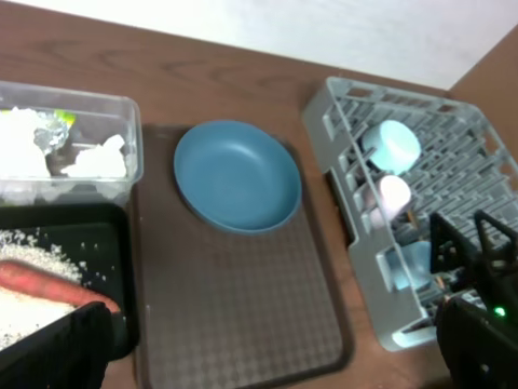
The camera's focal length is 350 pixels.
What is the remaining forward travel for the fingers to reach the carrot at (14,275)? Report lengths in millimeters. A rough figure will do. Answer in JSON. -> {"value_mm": 216}
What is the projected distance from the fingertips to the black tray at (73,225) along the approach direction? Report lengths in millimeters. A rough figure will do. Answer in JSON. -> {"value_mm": 308}
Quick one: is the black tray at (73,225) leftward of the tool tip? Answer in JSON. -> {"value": true}
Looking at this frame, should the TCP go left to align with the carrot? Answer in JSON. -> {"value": true}
